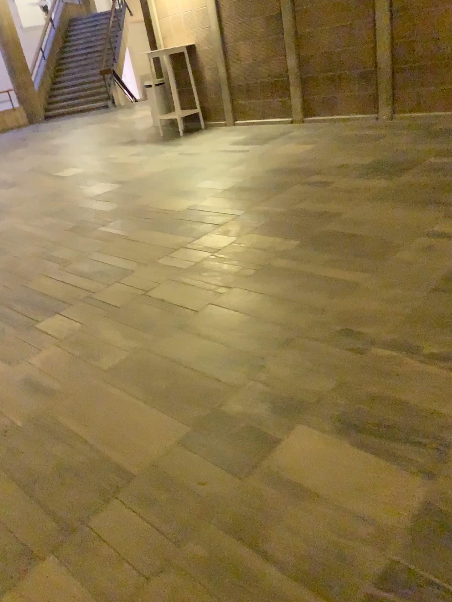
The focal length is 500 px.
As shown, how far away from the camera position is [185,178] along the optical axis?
16.3 feet

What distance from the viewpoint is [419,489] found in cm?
138

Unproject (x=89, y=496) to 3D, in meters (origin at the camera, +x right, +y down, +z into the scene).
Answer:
(-0.42, 0.63, 1.56)

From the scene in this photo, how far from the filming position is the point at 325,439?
1.60 metres

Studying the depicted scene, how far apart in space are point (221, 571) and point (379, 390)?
2.74 ft

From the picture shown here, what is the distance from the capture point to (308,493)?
1.43 metres

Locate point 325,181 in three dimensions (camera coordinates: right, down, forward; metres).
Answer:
(0.83, -0.94, 4.13)

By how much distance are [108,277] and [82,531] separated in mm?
1878

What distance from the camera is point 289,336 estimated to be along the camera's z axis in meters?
2.18

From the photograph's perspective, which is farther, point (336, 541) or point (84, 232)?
point (84, 232)

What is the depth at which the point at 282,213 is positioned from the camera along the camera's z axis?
3604 millimetres

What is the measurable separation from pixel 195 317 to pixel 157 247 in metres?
1.11

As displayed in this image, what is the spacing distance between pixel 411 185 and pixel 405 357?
2.14 m

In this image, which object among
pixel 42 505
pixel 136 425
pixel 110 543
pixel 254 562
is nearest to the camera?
pixel 254 562

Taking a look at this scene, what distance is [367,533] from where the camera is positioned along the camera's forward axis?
1285 mm

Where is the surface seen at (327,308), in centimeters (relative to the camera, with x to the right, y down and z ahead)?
(48, 6, 233)

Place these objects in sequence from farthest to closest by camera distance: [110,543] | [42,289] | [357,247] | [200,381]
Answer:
[42,289]
[357,247]
[200,381]
[110,543]

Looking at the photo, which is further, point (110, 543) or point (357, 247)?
point (357, 247)

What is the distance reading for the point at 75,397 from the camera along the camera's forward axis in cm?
204

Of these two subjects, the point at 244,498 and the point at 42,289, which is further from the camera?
the point at 42,289

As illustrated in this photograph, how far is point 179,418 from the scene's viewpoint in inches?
71.7

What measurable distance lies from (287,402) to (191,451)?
389 millimetres

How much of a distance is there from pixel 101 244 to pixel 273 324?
1883 millimetres
